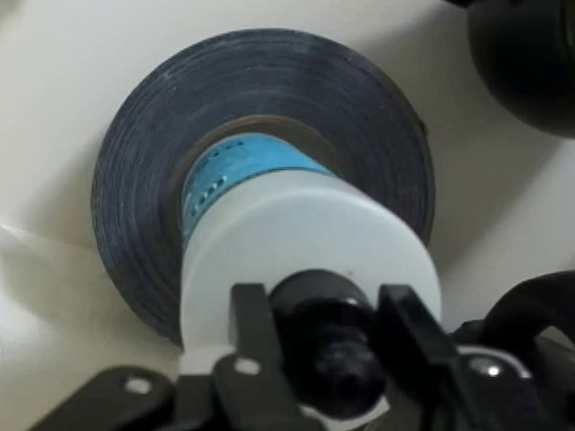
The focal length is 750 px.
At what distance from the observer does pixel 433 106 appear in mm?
383

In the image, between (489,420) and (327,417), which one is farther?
(327,417)

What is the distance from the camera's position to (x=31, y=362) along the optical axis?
0.356 m

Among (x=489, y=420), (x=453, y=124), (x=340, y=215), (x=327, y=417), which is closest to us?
(x=489, y=420)

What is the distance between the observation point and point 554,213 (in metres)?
0.399

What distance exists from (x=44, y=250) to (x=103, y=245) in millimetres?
58

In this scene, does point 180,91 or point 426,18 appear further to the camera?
point 426,18

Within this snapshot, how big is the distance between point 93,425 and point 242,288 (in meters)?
0.061

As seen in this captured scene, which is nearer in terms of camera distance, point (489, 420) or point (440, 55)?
point (489, 420)

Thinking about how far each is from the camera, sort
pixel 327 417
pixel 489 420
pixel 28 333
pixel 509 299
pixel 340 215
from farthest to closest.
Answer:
1. pixel 28 333
2. pixel 509 299
3. pixel 340 215
4. pixel 327 417
5. pixel 489 420

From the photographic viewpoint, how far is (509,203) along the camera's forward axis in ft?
1.299

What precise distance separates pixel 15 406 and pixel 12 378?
2.1 cm

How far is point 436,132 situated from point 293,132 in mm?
88

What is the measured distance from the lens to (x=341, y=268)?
0.566 feet

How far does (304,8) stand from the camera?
0.369m

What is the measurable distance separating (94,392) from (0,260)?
284 mm

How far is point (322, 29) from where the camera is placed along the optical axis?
0.371 m

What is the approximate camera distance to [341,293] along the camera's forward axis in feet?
0.515

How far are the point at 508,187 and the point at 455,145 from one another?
35 mm

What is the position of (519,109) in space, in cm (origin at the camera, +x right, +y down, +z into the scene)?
(9.4, -4.3, 32.8)

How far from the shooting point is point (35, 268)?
0.372 metres

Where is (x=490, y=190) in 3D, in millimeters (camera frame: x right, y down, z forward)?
(100, -12, 394)

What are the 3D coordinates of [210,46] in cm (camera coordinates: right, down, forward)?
(-3.3, -7.2, 32.2)
